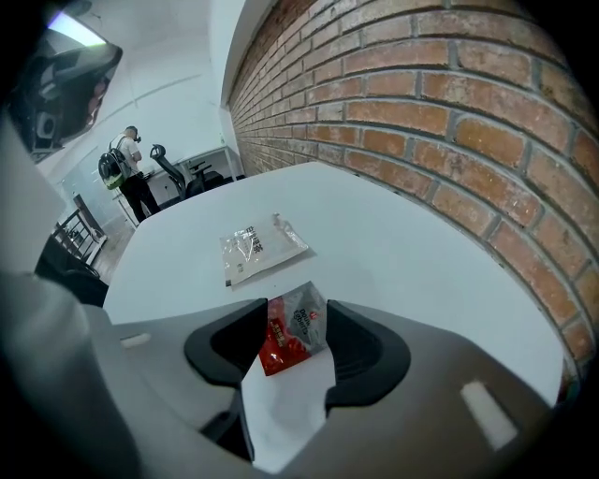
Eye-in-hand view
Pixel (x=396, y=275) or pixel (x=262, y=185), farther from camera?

pixel (x=262, y=185)

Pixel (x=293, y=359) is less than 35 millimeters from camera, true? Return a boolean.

false

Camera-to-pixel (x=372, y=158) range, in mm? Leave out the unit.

272

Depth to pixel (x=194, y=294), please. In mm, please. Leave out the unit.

129

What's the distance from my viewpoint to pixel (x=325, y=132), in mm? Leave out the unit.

362

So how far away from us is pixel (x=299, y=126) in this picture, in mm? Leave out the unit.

452

